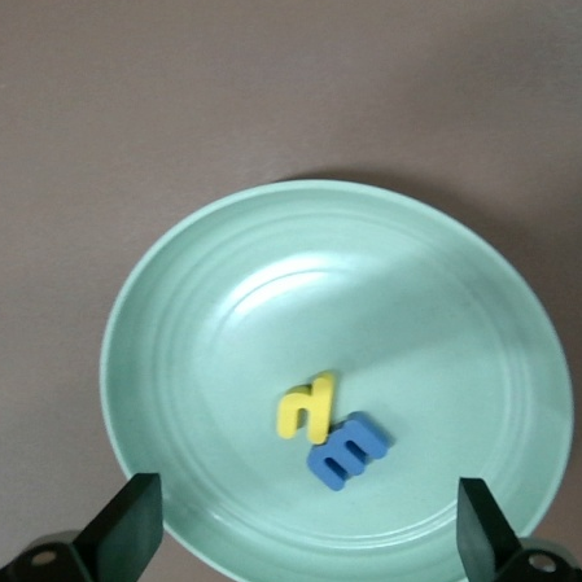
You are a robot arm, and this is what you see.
- lateral/vertical alignment correction for the green plate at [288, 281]
Use m. Just the number. Use signs: + is right and up.
= -0.013, +0.071
- What's the camera depth reading for the green plate? Use m. Just the number.
= 0.218
